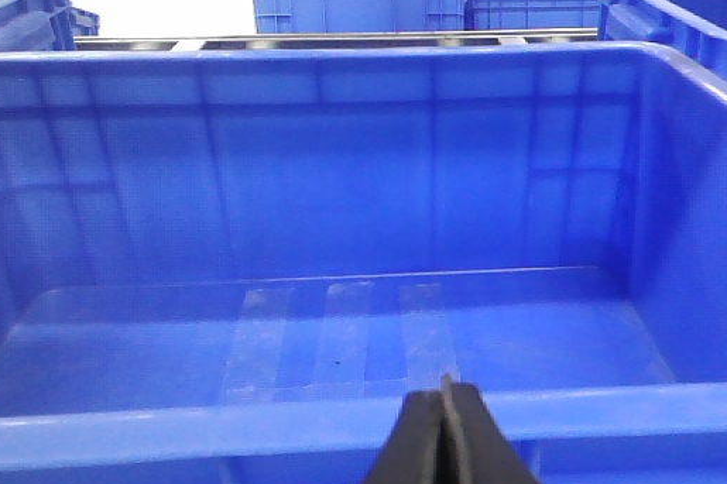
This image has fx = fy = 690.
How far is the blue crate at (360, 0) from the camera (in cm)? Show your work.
Real span ~ 43.7 cm
Edges: (254, 2), (463, 0)
Span in the image = sqrt((463 - 254)**2 + (2 - 0)**2) = 209 px
Depth = focal length * real span / span in the image = 690 * 43.7 / 209 = 144.3 cm
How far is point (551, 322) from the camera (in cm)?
45.6
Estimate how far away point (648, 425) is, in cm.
15.4
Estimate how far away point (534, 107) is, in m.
0.443
